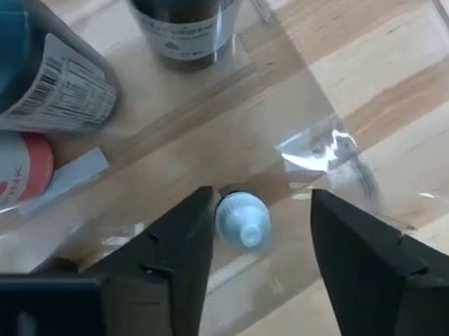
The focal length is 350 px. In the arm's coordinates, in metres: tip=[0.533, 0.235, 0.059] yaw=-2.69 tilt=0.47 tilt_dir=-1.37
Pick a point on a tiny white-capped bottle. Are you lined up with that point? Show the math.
Tiny white-capped bottle: pixel (243, 217)
Where the gripper would land: (251, 200)
Gap right in the picture: about -0.010 m
Gap up in the picture: about -0.002 m
Picture right, in the arm's axes = (cos(yaw), sin(yaw)) = (cos(-2.69), sin(-2.69)) = (-0.900, -0.436)
Picture up, in the arm's axes = (-sin(yaw), cos(yaw)) = (0.436, -0.900)
Move = gap right * picture right + gap up * picture up = -0.010 * (-0.900, -0.436) + (-0.002) * (0.436, -0.900) = (0.008, 0.006) m
Target = tip + move = (0.533, 0.235) + (0.008, 0.006) = (0.541, 0.241) m
Length of the move = sqrt(0.008^2 + 0.006^2) = 0.010 m
Lined up (within 0.02 m)? 0.010 < 0.02, so yes
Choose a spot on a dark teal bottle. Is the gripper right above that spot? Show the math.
Dark teal bottle: pixel (180, 1)
Where the gripper would land: (251, 200)
Gap right in the picture: about -0.027 m
Gap up in the picture: about 0.049 m
Picture right, in the arm's axes = (cos(yaw), sin(yaw)) = (cos(-2.69), sin(-2.69)) = (-0.900, -0.436)
Picture up, in the arm's axes = (-sin(yaw), cos(yaw)) = (0.436, -0.900)
Move = gap right * picture right + gap up * picture up = -0.027 * (-0.900, -0.436) + 0.049 * (0.436, -0.900) = (0.046, -0.032) m
Target = tip + move = (0.533, 0.235) + (0.046, -0.032) = (0.579, 0.203) m
Length of the move = sqrt(0.046^2 + (-0.032)^2) = 0.056 m
Lined up (within 0.02 m)? 0.056 >= 0.02, so no
